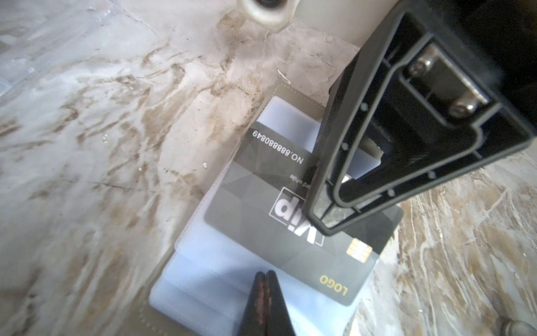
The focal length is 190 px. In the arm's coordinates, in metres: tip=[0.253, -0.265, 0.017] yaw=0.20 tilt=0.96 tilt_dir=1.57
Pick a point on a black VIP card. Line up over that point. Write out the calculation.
Black VIP card: pixel (261, 218)
Going straight down, the gripper lands at: (261, 281)
Gap right in the image ≈ -0.006 m
Gap up in the image ≈ 0.025 m
Image right, in the arm's axes = (cos(yaw), sin(yaw)) = (cos(0.20), sin(0.20)) = (0.980, 0.199)
Image up, in the arm's axes = (-sin(yaw), cos(yaw)) = (-0.199, 0.980)
Move = gap right × image right + gap up × image up = -0.006 × (0.980, 0.199) + 0.025 × (-0.199, 0.980) = (-0.011, 0.023) m
Goal = tip + move = (0.253, -0.265) + (-0.011, 0.023) = (0.242, -0.242) m
Distance to move = √((-0.011)² + 0.023²) = 0.025 m
Lined up already (within 0.02 m)? 0.025 ≥ 0.02, so no
